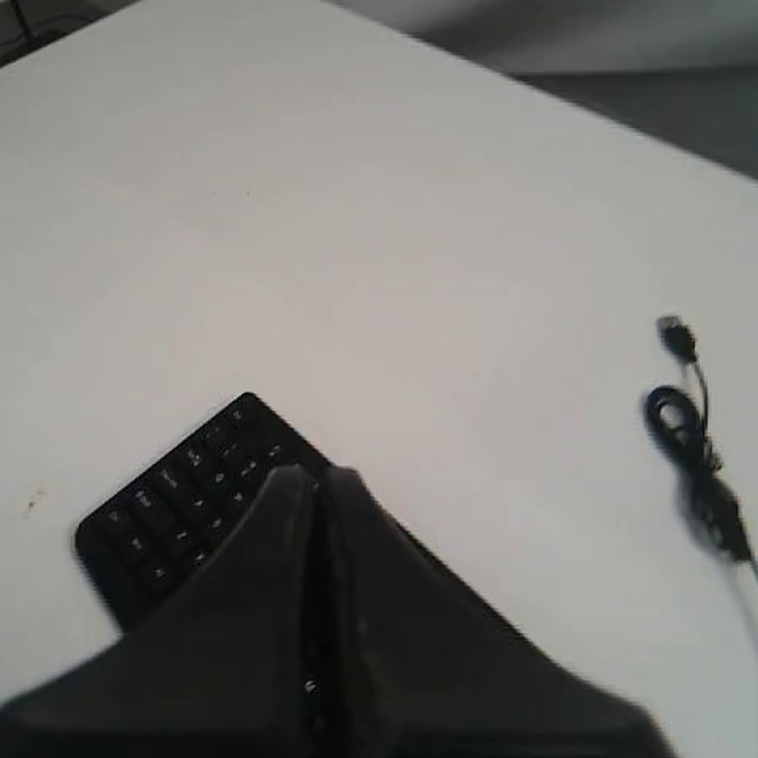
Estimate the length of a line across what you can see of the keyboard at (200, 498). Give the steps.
Real size ≈ 14.6 cm
Edges: (95, 584), (289, 427)
Size in the image = sqrt((289 - 95)^2 + (584 - 427)^2) = 250 px
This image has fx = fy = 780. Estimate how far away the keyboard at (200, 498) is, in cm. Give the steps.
Depth = focal length * real size / size in the image = 780 * 14.6 / 250 = 45.6 cm
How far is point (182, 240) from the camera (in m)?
0.657
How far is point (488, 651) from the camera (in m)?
0.067
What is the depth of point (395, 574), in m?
0.083
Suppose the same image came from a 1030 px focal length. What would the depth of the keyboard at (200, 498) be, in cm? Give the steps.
Depth = focal length * real size / size in the image = 1030 * 14.6 / 250 = 60.2 cm
